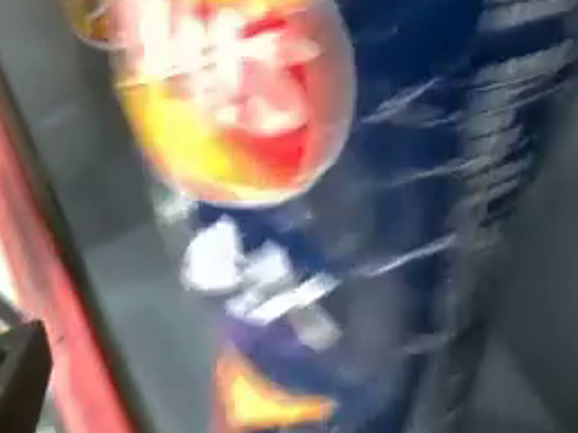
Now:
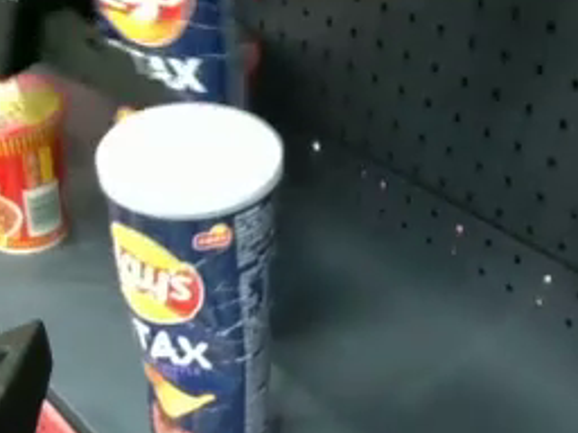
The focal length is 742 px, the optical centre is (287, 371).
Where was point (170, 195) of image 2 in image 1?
out of view
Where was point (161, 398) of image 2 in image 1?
[219, 370]
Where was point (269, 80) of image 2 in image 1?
out of view
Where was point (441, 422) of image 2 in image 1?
out of view
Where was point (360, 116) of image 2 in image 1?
out of view
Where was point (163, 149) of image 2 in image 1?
out of view
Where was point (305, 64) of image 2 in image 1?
out of view
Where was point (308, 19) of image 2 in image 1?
out of view
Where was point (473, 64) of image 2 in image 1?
out of view
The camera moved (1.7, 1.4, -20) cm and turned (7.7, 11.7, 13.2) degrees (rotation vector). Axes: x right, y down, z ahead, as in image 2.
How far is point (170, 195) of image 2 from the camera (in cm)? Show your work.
In image 1: out of view, so can't triangulate
Depth by eye ~ 25.7 cm
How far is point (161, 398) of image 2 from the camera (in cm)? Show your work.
In image 1: (219, 370)
Lens distortion: small
Without the rotation = (219, 370) rotated by (-7.7, -11.7, -13.2) degrees = (74, 506)
Parallax in y = 506 - 398 = 108 px
Pixels from centre = 506 - 371 = 135 px
Depth = (focal length * move down - pixels from centre * move ahead) / parallax = (742 * 1.4 - 135 * (-20)) / 108 = (1038.8 - (-2700)) / 108 = 3738.8 / 108 = 34.6 cm
